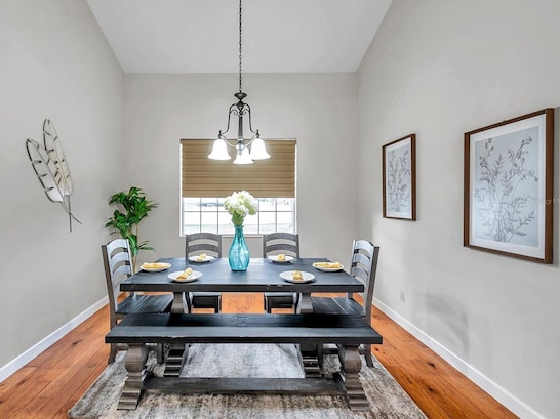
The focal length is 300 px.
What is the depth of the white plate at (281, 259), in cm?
274.0
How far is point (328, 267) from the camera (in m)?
2.46
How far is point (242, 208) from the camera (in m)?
2.41
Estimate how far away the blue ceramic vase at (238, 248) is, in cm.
245.1
